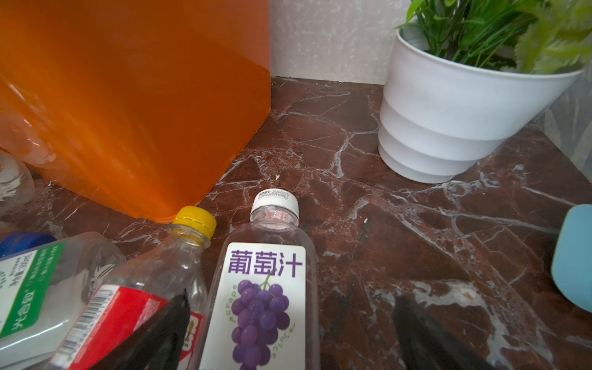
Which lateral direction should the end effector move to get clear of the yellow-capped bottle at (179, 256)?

Right.

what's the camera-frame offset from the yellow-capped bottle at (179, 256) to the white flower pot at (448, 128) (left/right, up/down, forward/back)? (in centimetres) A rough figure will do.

Right: 20 cm, up: 8 cm and forward: 4 cm.

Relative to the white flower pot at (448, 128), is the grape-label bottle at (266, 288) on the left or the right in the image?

Left.

